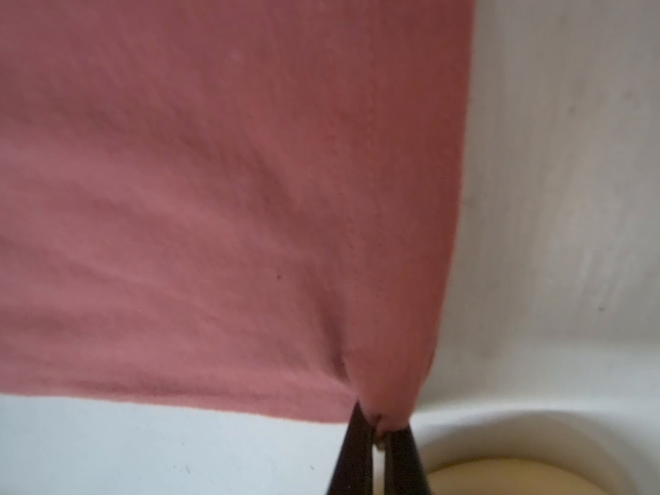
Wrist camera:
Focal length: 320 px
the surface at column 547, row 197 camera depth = 5.5 centimeters
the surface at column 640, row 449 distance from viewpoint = 8.6 centimeters
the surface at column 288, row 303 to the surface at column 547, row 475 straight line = 9.0 centimeters
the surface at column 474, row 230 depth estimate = 6.2 centimeters
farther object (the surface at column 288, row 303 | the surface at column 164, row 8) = the surface at column 288, row 303
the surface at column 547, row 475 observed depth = 8.6 centimeters
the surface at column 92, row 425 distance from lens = 12.9 centimeters
